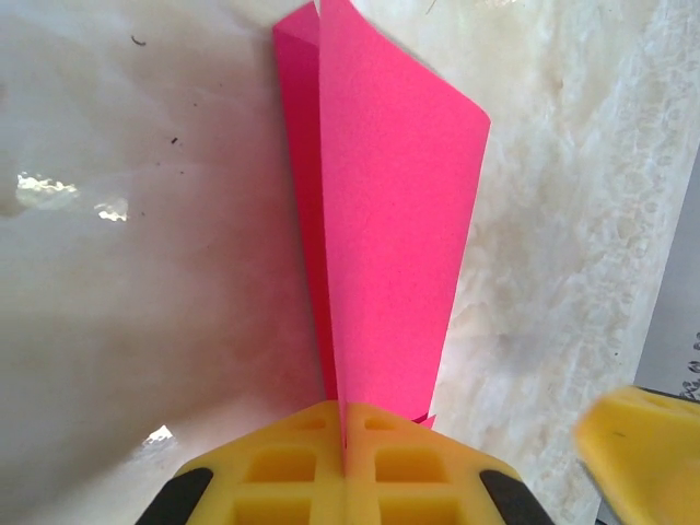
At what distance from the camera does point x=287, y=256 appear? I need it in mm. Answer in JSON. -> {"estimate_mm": 105}
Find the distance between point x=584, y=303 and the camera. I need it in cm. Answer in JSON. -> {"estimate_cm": 28.2}
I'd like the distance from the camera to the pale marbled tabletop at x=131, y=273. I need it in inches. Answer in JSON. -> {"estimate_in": 3.2}
